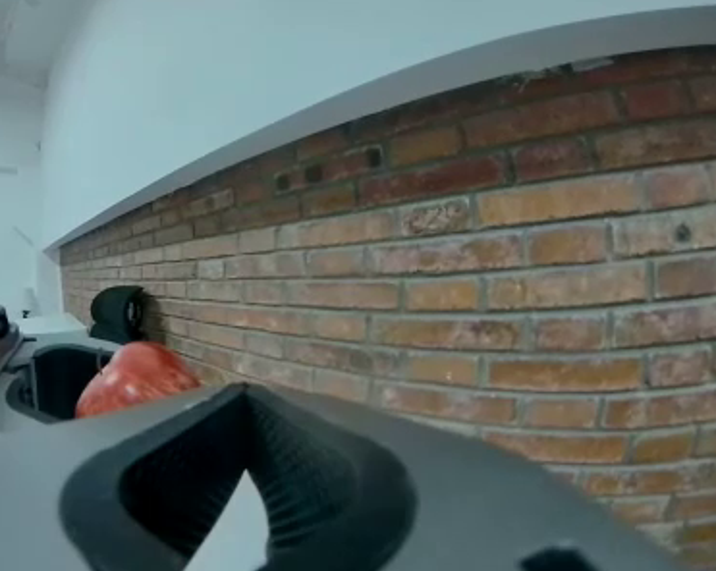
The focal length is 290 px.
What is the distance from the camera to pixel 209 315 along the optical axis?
68.0cm

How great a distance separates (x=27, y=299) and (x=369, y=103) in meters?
2.487

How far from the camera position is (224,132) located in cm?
41.2

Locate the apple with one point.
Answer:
[139, 380]

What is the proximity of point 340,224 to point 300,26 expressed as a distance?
0.328 m

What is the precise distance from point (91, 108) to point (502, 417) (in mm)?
1500

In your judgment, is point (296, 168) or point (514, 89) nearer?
point (514, 89)

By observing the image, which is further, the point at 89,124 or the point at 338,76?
the point at 89,124

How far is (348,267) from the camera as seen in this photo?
0.512 m

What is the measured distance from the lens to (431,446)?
7.9cm

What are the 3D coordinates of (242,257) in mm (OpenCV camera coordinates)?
(-254, -60, 610)

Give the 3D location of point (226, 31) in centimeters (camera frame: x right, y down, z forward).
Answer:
(-20.9, -46.8, 37.7)

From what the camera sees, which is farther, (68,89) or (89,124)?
(68,89)

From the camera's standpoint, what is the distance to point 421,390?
0.484 metres

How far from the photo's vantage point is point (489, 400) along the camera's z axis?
1.453 feet

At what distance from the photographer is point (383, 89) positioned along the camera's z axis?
13.22 inches

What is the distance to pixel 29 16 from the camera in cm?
57.4

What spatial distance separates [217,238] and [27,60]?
263.0 centimetres
